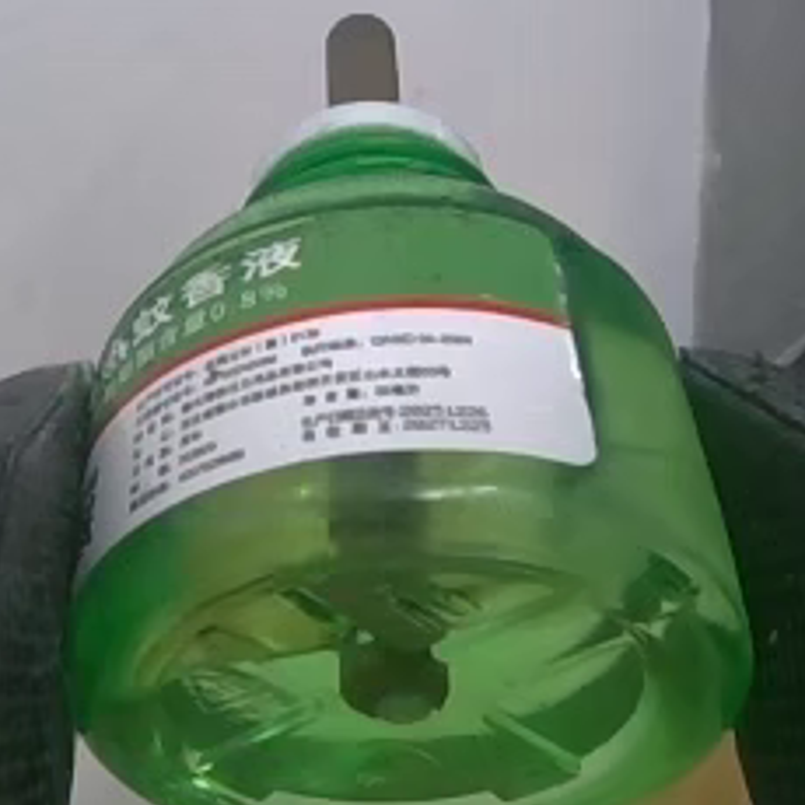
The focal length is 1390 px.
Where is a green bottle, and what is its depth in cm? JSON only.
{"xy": [407, 600], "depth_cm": 7.5}
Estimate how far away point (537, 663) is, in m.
0.079
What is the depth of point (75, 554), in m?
0.085
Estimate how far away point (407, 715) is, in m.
0.083
